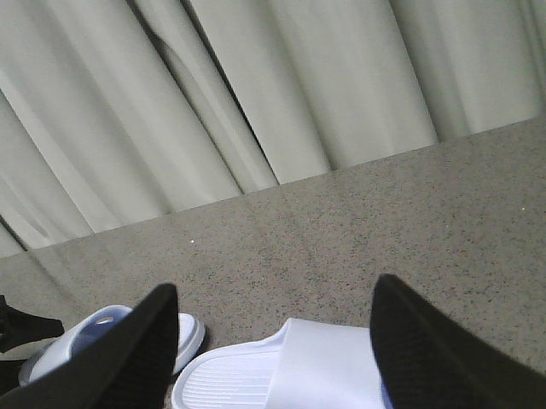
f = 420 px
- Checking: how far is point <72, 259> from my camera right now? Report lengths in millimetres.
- Roughly 831 mm from the viewpoint.
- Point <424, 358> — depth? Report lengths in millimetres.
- 80 mm or so.
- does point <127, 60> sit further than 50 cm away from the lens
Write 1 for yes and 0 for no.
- 1
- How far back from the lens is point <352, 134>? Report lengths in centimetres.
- Its depth is about 66.6 cm.
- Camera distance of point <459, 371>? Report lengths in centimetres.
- The depth is 6.9 cm.
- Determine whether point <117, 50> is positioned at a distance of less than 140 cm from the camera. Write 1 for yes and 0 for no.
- 1
